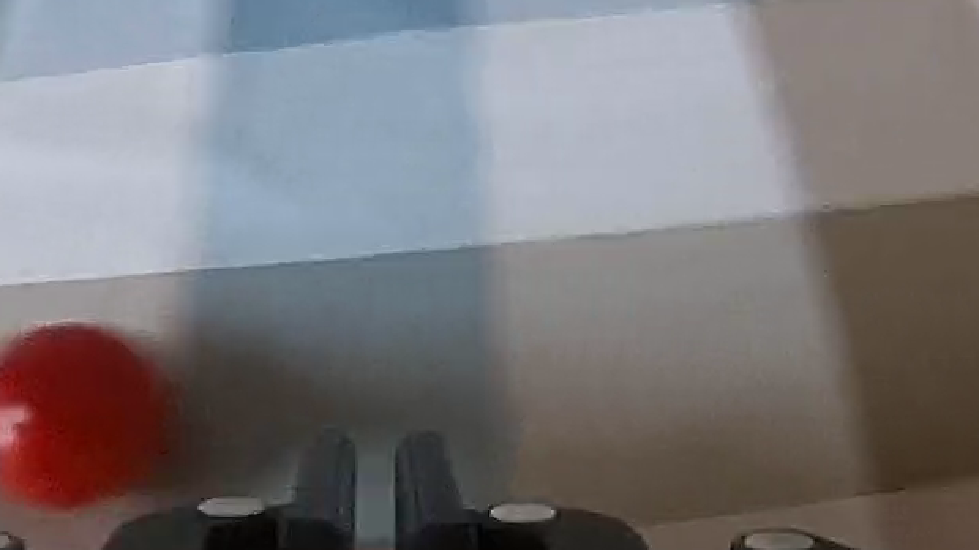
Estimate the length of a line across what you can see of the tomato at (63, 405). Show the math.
True size ~ 3.3 cm
Edge pixels: (41, 326), (93, 507)
Size in pixels = sqrt((93 - 41)**2 + (507 - 326)**2) = 188 px
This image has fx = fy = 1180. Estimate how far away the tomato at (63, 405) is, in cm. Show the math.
Distance = focal length * true size / size in pixels = 1180 * 3.3 / 188 = 20.7 cm
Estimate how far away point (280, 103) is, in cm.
26.7
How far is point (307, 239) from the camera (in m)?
0.241
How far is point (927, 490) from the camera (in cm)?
18.5
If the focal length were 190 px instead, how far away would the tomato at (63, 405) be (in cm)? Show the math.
Distance = focal length * true size / size in pixels = 190 * 3.3 / 188 = 3.3 cm
